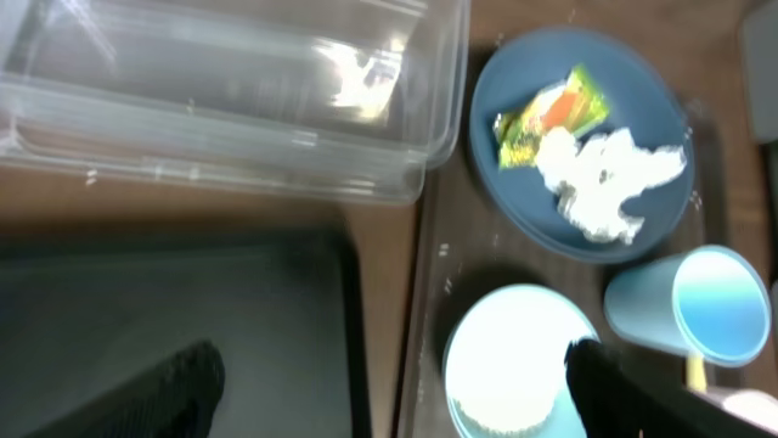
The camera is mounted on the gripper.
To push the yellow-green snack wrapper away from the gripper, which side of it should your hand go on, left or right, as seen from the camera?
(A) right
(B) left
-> (B)
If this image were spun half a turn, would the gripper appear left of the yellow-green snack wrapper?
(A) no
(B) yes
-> (A)
